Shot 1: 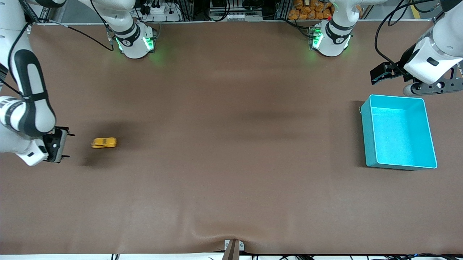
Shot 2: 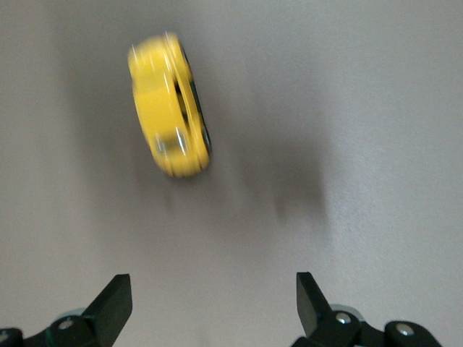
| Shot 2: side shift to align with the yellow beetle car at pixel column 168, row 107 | left by 1.3 inches |
